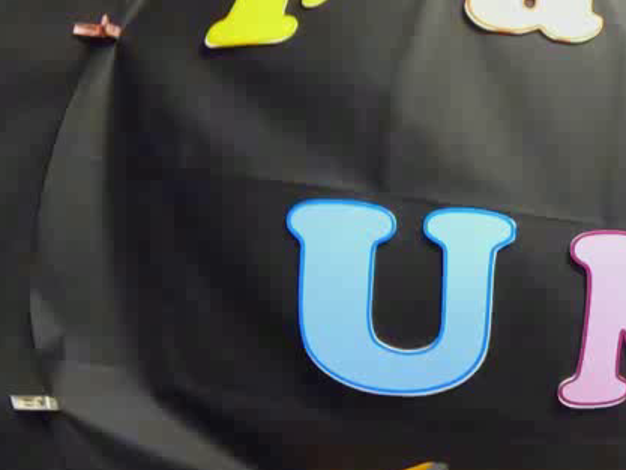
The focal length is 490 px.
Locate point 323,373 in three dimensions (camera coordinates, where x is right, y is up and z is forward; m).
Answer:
(0.003, -0.236, 0.729)

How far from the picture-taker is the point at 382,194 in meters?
0.699

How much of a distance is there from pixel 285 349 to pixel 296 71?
0.490 metres

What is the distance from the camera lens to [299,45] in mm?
767

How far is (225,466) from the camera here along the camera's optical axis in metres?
0.823

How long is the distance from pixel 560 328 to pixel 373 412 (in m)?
0.330

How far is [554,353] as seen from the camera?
0.615 m

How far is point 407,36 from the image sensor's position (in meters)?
0.699

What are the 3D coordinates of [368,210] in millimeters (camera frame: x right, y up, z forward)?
(81, 39, 698)

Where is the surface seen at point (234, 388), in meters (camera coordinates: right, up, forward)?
(-0.157, -0.280, 0.793)

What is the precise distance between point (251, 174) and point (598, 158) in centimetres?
54.1

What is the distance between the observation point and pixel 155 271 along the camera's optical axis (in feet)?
2.796

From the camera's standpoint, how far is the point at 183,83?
843 millimetres

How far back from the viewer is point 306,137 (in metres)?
0.744

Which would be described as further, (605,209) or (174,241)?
(174,241)

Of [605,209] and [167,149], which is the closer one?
[605,209]

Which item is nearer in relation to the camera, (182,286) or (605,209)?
(605,209)

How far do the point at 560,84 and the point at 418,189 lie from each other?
28.3 cm

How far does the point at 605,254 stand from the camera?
59.4 centimetres

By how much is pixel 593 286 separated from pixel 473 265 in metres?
0.184

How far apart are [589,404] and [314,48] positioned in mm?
780
